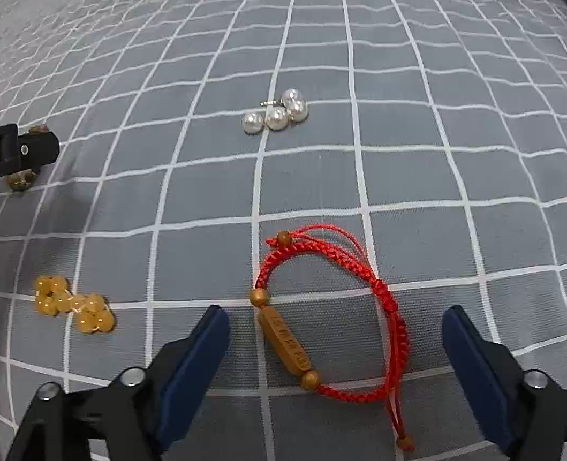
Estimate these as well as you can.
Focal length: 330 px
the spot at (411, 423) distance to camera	106 millimeters
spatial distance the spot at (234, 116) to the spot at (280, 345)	130 millimeters
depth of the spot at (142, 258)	149 millimeters
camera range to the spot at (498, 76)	189 millimeters
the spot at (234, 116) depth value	185 millimeters
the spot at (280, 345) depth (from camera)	122 millimeters
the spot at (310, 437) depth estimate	109 millimeters
